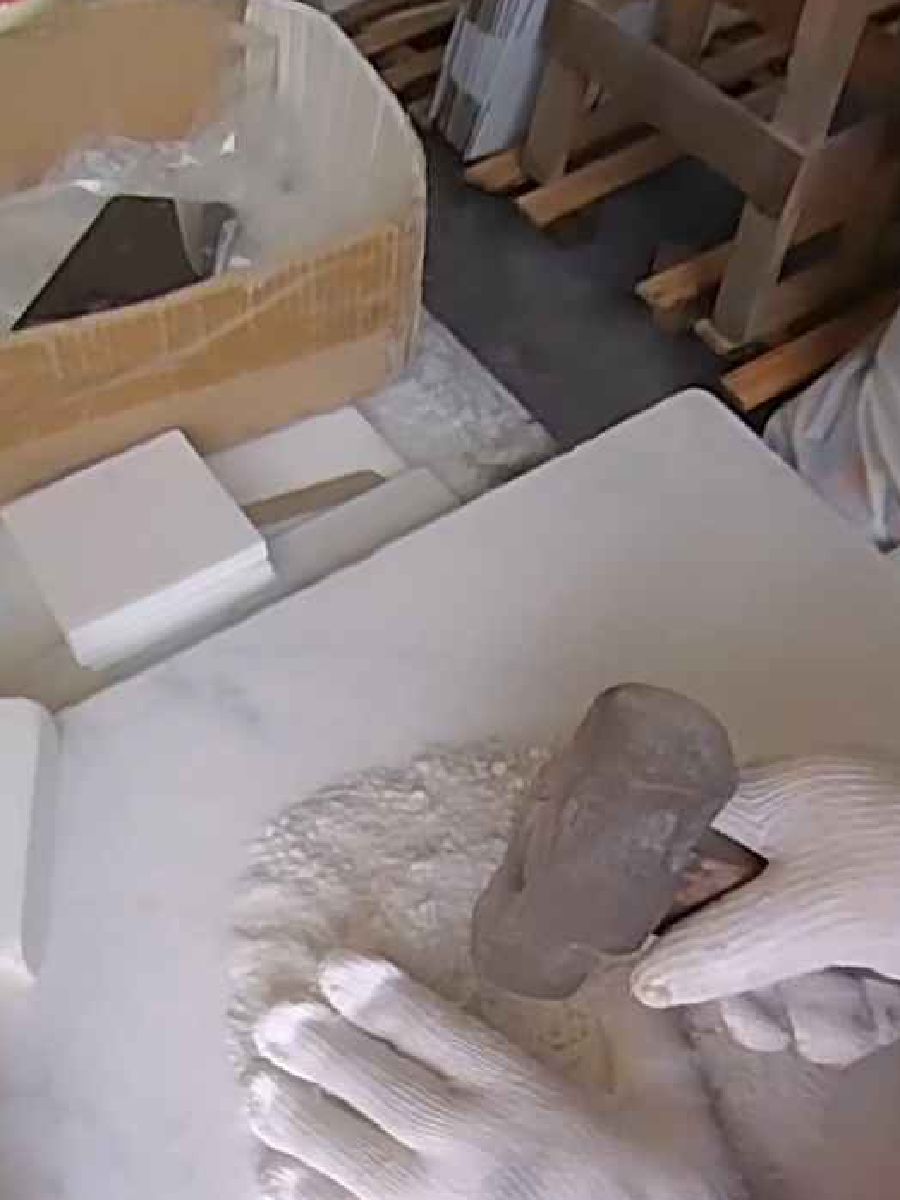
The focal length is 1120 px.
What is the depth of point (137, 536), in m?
0.522
